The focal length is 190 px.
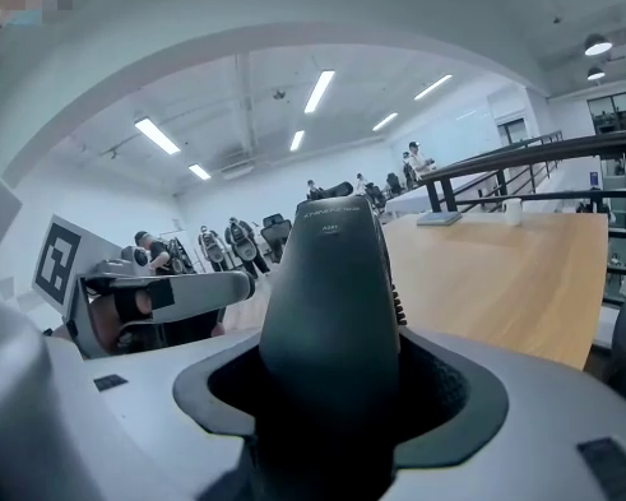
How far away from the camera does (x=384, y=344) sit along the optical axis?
7.6cm

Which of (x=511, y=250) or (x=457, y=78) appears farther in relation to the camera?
(x=457, y=78)

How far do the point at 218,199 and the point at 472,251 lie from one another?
5.986 m

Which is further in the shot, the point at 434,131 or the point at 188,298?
the point at 434,131

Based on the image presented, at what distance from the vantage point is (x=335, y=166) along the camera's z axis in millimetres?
5239

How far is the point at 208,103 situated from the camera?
2.698 metres

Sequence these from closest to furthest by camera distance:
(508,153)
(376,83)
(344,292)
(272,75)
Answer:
1. (344,292)
2. (508,153)
3. (272,75)
4. (376,83)

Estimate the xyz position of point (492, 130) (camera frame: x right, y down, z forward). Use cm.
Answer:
(424.0, -283.0, 285.2)

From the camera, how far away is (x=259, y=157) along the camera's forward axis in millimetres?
5139

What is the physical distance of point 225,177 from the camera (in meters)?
5.195

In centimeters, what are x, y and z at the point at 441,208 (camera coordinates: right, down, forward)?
(96.3, -30.5, 122.1)

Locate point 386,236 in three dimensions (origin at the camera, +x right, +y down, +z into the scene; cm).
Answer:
(42.3, -7.7, 104.6)

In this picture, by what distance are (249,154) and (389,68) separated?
14.027 feet

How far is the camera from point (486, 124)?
2906mm

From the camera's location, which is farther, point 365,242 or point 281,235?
point 281,235

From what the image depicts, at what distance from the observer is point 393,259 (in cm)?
73.9

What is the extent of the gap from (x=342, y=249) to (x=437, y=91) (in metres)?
6.323

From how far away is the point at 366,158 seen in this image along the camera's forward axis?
5.193 m

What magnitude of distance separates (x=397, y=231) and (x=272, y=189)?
4.862 metres

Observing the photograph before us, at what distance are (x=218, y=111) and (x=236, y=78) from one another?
2.923 ft

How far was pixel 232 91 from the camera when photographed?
2.621m

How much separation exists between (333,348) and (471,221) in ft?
3.211

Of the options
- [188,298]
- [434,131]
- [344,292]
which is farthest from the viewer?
[434,131]
